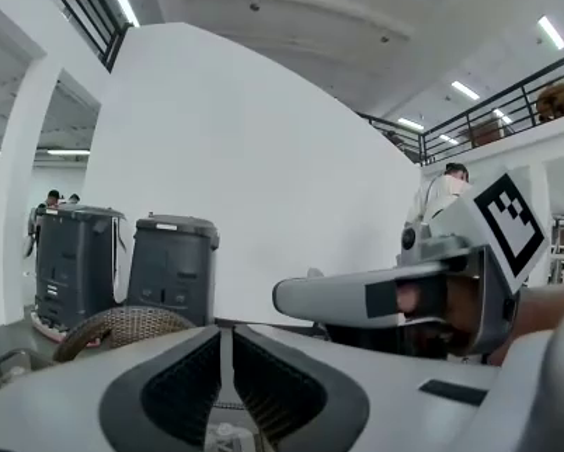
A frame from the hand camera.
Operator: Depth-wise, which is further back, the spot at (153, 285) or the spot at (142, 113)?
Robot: The spot at (142, 113)
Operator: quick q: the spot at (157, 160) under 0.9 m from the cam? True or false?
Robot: False
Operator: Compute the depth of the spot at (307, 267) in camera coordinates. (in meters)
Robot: 2.19 m
